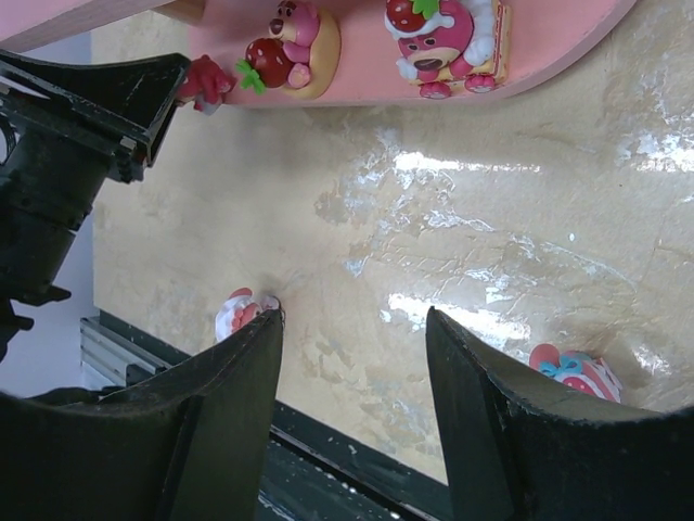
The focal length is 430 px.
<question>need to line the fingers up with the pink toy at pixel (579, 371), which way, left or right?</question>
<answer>Right</answer>
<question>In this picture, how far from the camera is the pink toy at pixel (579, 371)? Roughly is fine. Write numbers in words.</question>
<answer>One hundred ninety-one millimetres</answer>
